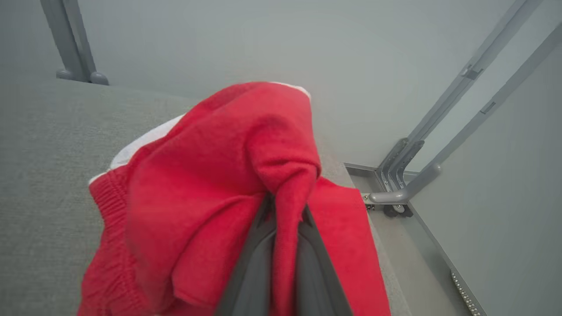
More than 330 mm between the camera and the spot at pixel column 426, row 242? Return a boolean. True
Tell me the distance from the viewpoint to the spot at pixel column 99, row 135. It's about 244 mm away.
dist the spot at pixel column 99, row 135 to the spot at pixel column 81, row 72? Somewhere around 474 mm.
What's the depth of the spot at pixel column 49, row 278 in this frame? I'd estimate 142 mm.
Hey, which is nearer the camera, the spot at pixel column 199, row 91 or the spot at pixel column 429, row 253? The nearer one is the spot at pixel column 199, row 91.
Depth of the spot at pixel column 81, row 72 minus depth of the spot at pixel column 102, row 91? About 221 mm further away.
